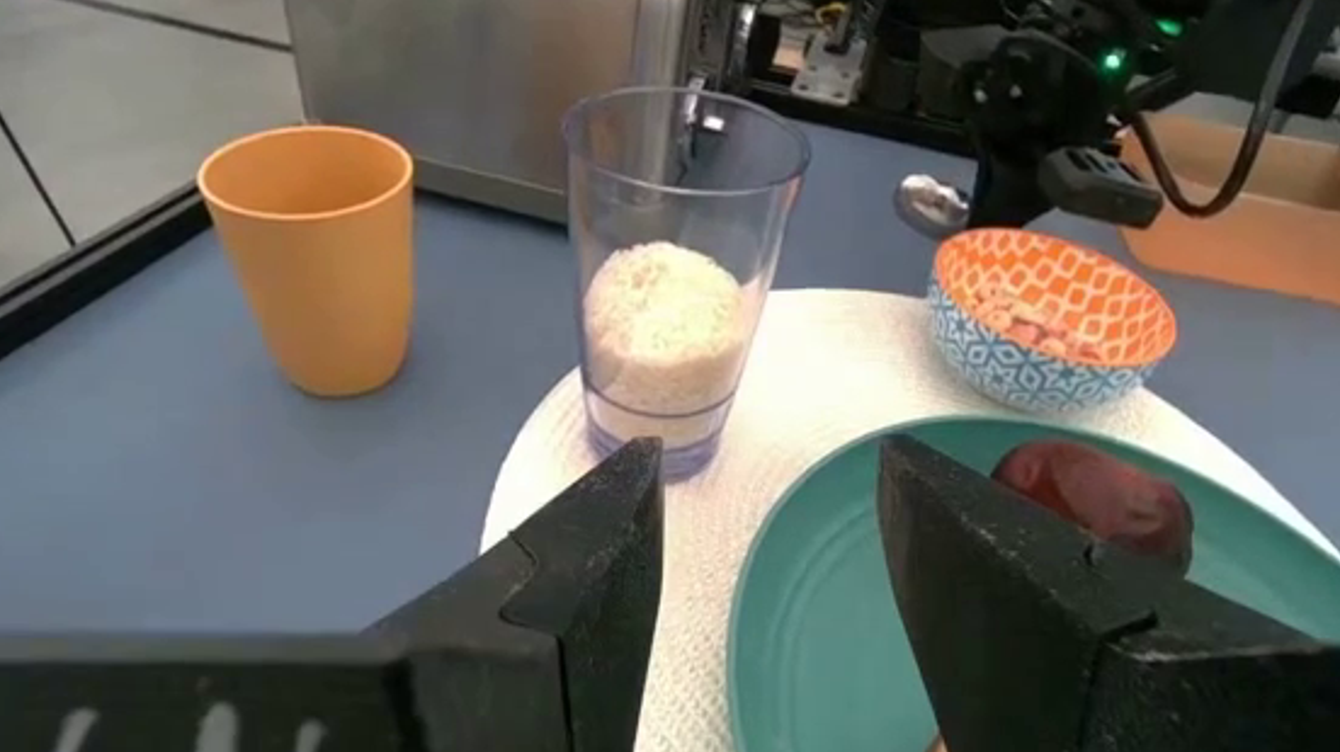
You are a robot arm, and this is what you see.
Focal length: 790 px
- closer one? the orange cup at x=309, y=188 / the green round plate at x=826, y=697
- The green round plate.
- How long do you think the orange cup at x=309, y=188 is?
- 0.117 m.
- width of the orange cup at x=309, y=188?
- 0.069 m.
